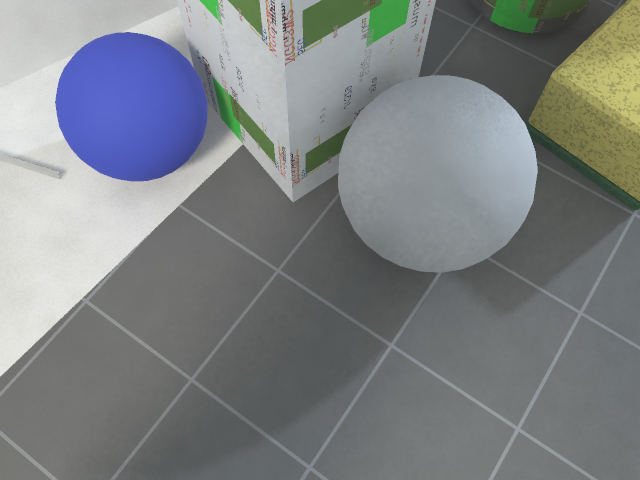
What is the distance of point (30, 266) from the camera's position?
9.66 inches

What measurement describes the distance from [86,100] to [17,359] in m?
0.098

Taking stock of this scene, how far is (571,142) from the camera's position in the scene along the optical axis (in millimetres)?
258

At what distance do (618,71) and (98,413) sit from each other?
0.763 feet

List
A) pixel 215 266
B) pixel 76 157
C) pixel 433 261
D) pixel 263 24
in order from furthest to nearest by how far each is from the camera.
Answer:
1. pixel 76 157
2. pixel 215 266
3. pixel 433 261
4. pixel 263 24

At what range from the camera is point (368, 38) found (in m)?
0.202

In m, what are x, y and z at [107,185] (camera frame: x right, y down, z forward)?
(-0.089, -0.023, 0.262)

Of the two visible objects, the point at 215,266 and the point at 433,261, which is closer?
the point at 433,261

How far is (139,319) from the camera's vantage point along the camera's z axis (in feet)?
0.776

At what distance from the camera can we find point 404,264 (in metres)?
0.217

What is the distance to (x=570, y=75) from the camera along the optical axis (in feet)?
0.788

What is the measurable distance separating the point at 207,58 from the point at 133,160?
51 mm

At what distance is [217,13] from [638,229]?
18.5 cm

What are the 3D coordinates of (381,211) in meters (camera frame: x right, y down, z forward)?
(0.020, -0.009, 0.201)

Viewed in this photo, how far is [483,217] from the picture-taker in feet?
0.641

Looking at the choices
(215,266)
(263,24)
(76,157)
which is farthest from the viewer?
(76,157)

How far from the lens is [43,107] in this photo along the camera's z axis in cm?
27.9

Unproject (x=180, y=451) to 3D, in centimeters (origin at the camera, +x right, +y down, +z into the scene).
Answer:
(-4.8, 7.3, 21.6)

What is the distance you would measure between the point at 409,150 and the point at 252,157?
0.313ft

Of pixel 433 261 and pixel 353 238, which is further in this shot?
pixel 353 238

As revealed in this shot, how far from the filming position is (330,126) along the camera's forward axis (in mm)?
230

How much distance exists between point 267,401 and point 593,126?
0.163m
